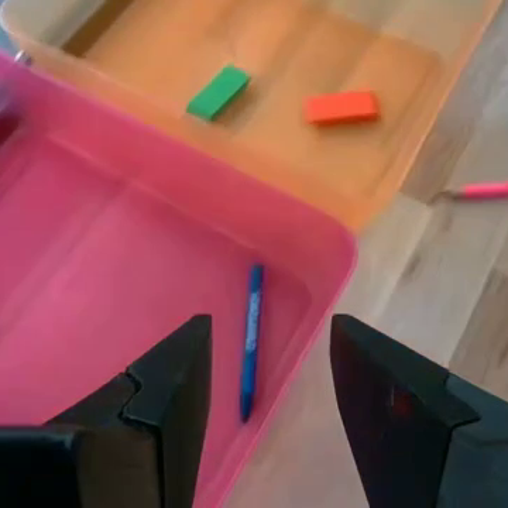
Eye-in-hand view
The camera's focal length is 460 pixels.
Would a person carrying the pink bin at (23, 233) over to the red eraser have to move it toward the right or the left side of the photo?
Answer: right
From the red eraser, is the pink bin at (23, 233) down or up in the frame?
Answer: down
